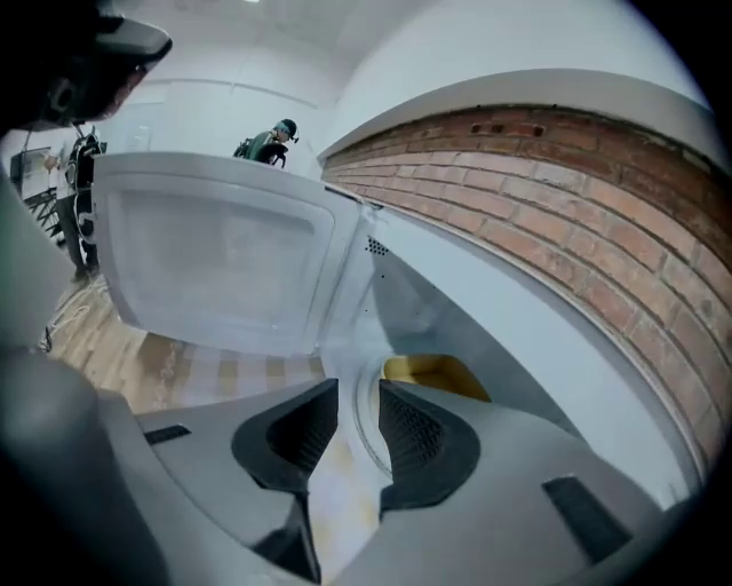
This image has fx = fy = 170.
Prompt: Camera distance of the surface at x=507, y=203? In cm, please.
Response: around 29.8 cm

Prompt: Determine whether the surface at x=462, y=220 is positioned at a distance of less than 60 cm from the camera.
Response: yes

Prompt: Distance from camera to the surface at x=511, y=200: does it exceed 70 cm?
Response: no

